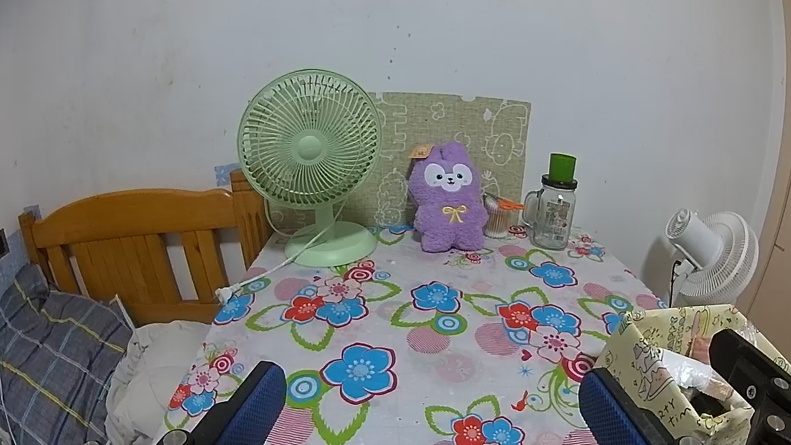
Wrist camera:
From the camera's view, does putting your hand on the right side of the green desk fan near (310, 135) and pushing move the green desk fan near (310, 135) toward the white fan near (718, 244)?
no
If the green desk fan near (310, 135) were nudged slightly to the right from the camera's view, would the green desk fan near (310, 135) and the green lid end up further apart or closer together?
closer together
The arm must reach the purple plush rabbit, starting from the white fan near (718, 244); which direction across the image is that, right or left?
left
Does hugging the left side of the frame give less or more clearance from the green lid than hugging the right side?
more
